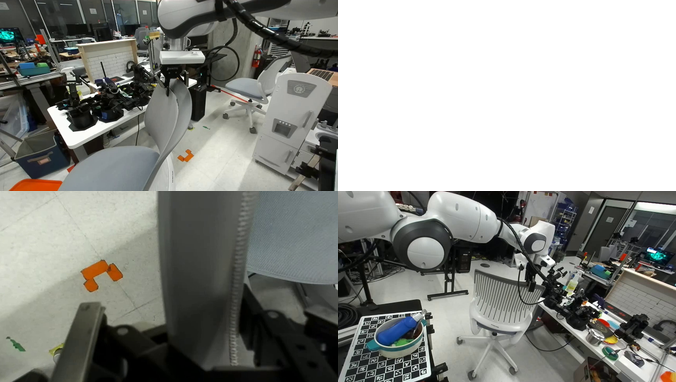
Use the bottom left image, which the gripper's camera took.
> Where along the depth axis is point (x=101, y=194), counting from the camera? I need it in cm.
Approx. 101.3 cm.
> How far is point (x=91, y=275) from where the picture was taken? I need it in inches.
Approx. 45.0 in.
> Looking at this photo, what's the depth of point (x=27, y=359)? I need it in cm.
Approx. 129.5 cm.
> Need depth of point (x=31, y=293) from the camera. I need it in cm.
Approx. 116.0 cm.
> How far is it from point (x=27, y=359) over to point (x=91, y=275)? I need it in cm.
Approx. 51.0 cm.
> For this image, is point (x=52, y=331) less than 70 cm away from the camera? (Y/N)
N.
